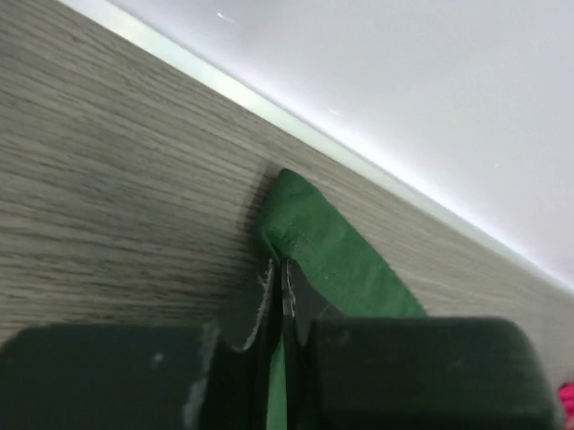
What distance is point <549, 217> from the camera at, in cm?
roughly 28.3 centimeters

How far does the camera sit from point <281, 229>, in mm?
roughly 147 millimeters

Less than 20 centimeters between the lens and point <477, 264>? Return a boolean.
false

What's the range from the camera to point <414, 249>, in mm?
roughly 234 millimeters

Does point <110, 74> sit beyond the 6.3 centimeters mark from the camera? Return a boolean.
true

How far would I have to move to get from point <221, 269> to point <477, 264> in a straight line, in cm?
roughly 24.9 centimeters

